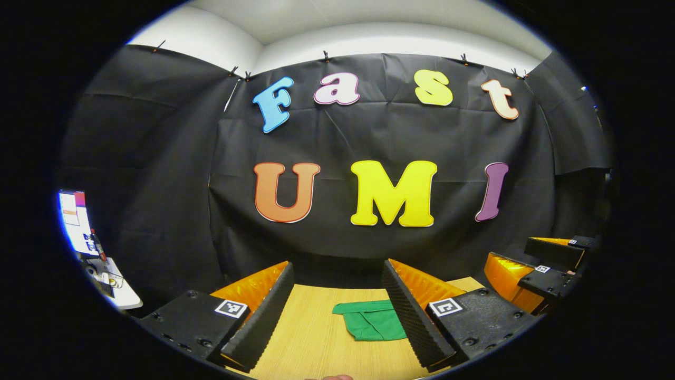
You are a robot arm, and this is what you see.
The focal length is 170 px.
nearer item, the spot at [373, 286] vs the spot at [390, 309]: The spot at [390, 309]
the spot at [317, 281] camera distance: 64 cm
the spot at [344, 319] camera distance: 41 cm
